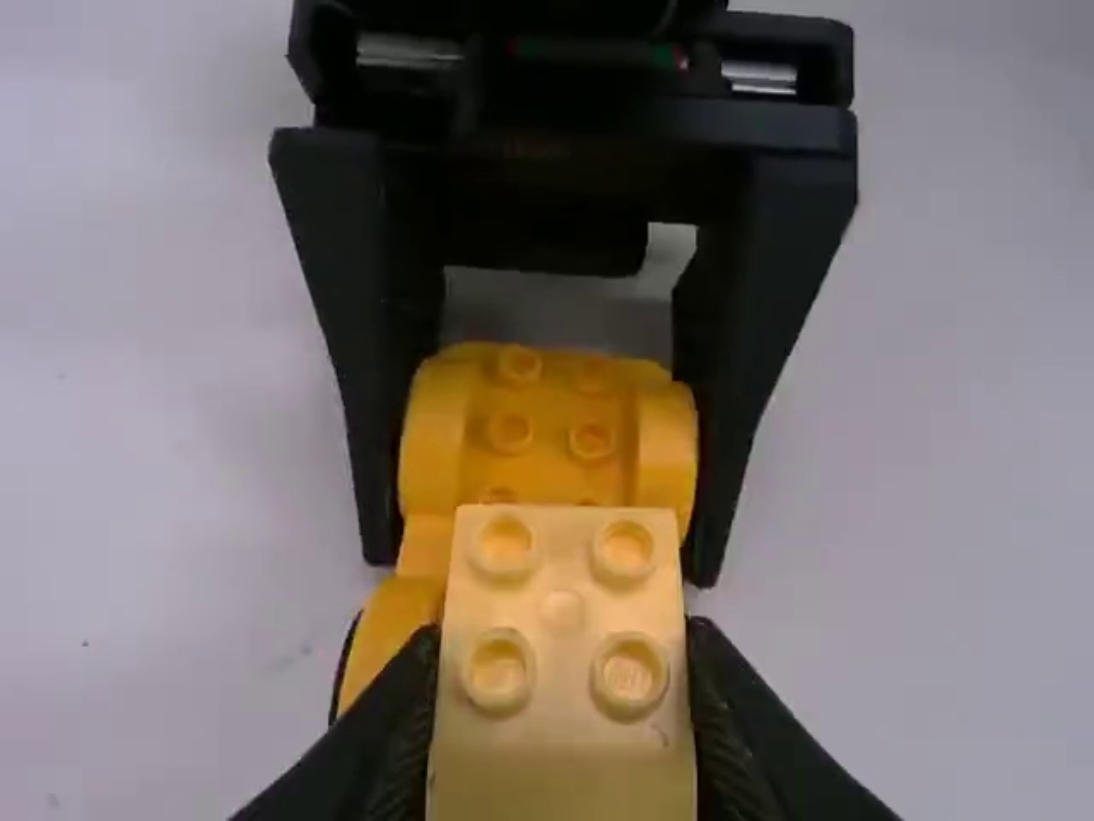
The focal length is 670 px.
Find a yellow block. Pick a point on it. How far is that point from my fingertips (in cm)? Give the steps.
Where the fingertips would meet: pixel (565, 659), depth ≈ 9.5 cm
Yellow block: pixel (564, 722), depth ≈ 8.0 cm
Ahead = object depth − fingertip depth = 8.0 − 9.5 = -1.5 cm
Right of the fingertips ≈ 0.0 cm
Down from the fingertips ≈ 0.2 cm
Distance = √(ahead² + right² + down²) = √((-1.5)² + 0.0² + 0.2²) = 1.5 cm
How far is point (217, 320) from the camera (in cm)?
16.8
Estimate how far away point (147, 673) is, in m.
0.125
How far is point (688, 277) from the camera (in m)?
0.151
